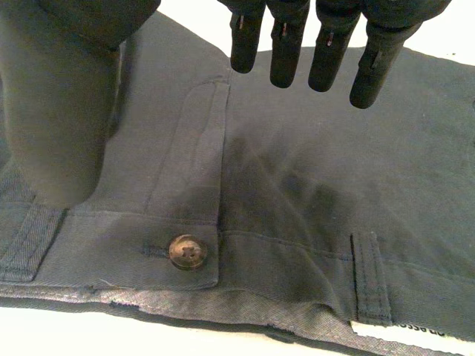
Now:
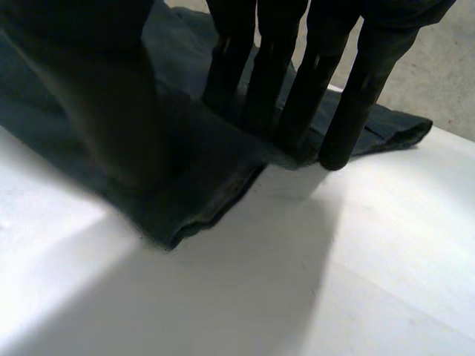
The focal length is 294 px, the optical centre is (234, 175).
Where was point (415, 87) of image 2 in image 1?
out of view
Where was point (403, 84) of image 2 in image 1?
out of view
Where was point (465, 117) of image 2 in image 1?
out of view
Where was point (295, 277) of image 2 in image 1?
out of view
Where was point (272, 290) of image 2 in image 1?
out of view
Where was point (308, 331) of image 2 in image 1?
out of view
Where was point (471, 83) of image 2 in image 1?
out of view
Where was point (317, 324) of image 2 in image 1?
out of view
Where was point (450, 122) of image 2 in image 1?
out of view
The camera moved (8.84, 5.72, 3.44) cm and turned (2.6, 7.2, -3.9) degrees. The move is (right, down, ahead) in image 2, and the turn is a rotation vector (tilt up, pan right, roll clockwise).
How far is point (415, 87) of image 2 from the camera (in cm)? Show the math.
In image 1: out of view, so can't triangulate
Depth ≈ 55.1 cm
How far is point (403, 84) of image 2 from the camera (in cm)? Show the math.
In image 1: out of view, so can't triangulate
Depth ≈ 55.8 cm
